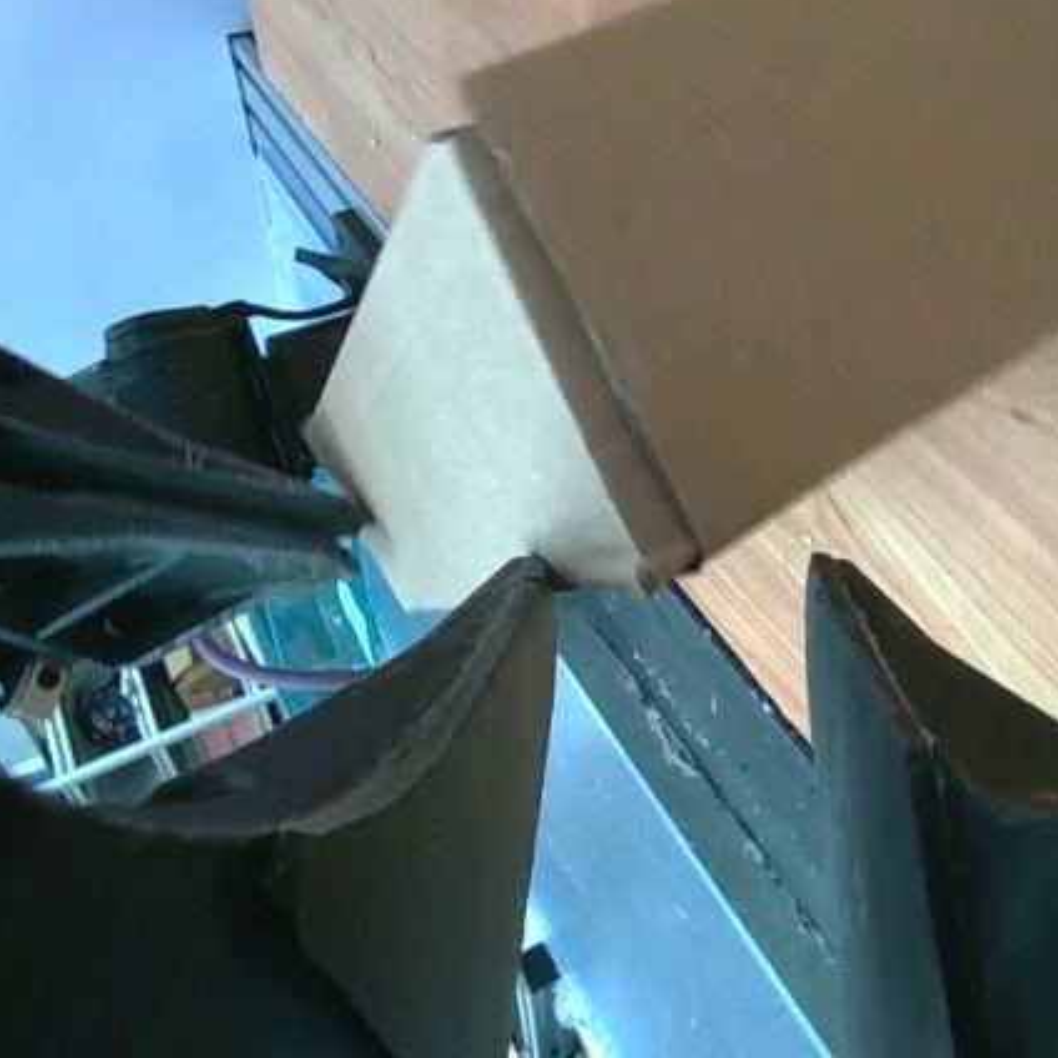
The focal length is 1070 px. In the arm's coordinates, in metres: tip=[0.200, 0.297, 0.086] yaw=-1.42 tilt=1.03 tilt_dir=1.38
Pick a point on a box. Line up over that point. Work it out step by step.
Box: pixel (782, 198)
Spot straight below the gripper: (1038, 418)
Error right in the image ≈ 0.008 m (as if seen from straight overhead; perspective puts the point's pixel left of the landing spot)
Error up in the image ≈ 0.054 m
Image right, in the arm's axes = (cos(yaw), sin(yaw)) = (cos(-1.42), sin(-1.42)) = (0.150, -0.989)
Image up, in the arm's axes = (-sin(yaw), cos(yaw)) = (0.989, 0.150)
Move = error right × image right + error up × image up = 0.008 × (0.150, -0.989) + 0.054 × (0.989, 0.150) = (0.055, 0.000) m
Goal = tip + move = (0.200, 0.297) + (0.055, 0.000) = (0.255, 0.297) m
Distance to move = √(0.055² + 0.000²) = 0.055 m
Lined up already (within 0.02 m)? 0.055 ≥ 0.02, so no
